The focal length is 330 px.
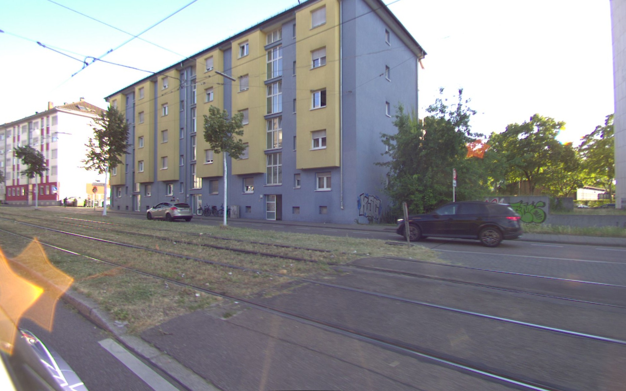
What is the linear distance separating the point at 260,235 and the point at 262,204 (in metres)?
13.2

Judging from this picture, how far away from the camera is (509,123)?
42802 millimetres

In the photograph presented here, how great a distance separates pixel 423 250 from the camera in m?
9.74

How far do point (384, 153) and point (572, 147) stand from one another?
96.8 ft

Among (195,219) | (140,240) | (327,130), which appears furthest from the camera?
(195,219)

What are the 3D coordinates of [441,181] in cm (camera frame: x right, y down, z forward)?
(773, -73, 1889)

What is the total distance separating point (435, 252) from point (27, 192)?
74051 millimetres

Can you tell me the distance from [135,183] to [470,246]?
37.7m

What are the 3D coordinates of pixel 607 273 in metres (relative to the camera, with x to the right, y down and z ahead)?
(6.22, 1.61, 6.77)

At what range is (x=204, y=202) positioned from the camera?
31.0 meters

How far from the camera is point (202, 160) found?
99.6ft

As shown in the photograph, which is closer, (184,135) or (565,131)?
(184,135)

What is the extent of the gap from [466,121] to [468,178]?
3167 mm

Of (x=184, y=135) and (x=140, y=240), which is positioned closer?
(x=140, y=240)

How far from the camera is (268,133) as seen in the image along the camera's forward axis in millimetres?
26808

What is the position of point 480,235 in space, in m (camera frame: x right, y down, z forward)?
(6.37, 1.48, 12.02)

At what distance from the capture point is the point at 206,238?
11628 millimetres

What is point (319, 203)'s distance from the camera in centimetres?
2283

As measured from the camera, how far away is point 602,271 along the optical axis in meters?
7.04

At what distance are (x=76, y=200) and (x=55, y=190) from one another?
3677 mm

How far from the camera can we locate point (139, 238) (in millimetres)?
11296

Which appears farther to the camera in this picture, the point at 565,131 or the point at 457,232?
the point at 565,131

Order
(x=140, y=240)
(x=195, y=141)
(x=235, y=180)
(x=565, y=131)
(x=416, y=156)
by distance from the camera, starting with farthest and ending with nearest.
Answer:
1. (x=565, y=131)
2. (x=195, y=141)
3. (x=235, y=180)
4. (x=416, y=156)
5. (x=140, y=240)
